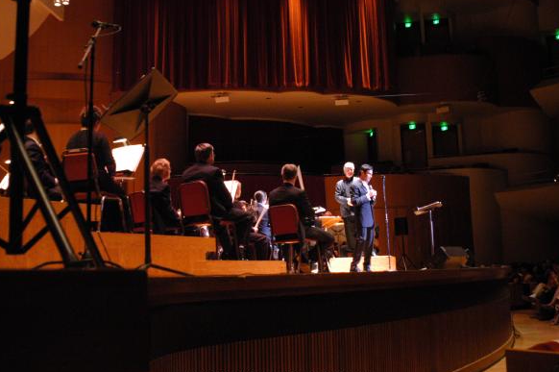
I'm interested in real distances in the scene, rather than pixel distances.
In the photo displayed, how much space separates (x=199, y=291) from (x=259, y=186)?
11091 mm

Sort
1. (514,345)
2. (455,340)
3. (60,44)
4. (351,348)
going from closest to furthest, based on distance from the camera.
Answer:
(351,348)
(455,340)
(514,345)
(60,44)

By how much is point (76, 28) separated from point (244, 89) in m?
3.48

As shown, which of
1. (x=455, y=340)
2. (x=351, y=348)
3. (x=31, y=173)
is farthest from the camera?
(x=455, y=340)

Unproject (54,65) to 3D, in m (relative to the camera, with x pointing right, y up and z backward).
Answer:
(-4.14, 2.21, -11.18)

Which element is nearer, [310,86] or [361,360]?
[361,360]

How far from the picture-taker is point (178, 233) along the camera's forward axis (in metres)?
5.85

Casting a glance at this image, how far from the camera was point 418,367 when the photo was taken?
4.73m

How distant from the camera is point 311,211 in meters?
6.27

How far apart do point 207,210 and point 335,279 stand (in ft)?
7.01

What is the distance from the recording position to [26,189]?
176 inches

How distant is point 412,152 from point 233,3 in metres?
7.17

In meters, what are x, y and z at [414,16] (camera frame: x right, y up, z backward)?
(3.77, 4.72, -17.00)

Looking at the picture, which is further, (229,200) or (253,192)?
(253,192)

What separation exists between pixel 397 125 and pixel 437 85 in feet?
6.23

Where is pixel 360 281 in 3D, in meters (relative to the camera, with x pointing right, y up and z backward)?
(0.49, -0.58, -3.72)

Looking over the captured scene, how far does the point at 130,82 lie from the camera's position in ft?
38.3

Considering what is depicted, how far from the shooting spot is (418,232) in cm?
1488

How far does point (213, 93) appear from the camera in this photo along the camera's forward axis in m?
13.0

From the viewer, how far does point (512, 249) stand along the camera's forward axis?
16.7 metres

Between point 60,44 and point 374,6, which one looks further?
point 374,6

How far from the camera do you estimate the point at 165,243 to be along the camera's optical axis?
14.8ft

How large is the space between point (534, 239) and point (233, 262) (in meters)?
13.9
